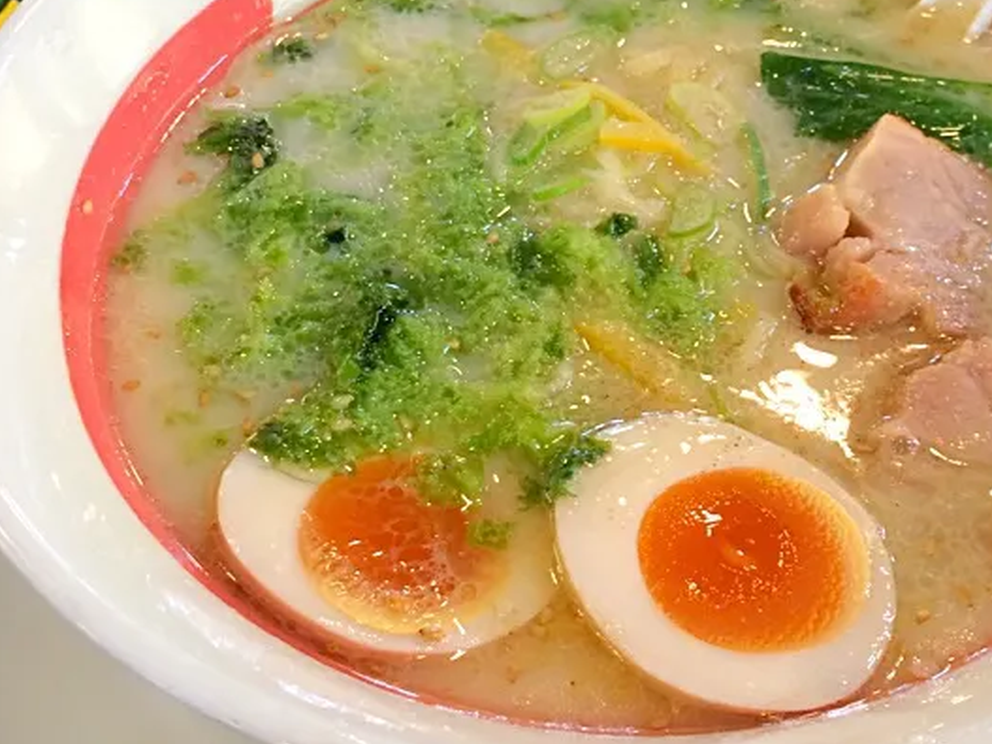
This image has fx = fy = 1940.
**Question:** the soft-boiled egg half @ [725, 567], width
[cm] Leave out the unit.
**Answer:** 3.8

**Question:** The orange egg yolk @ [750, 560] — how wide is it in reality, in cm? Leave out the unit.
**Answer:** 3.3

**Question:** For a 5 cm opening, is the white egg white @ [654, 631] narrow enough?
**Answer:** Yes

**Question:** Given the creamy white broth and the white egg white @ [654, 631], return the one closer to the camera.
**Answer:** white egg white

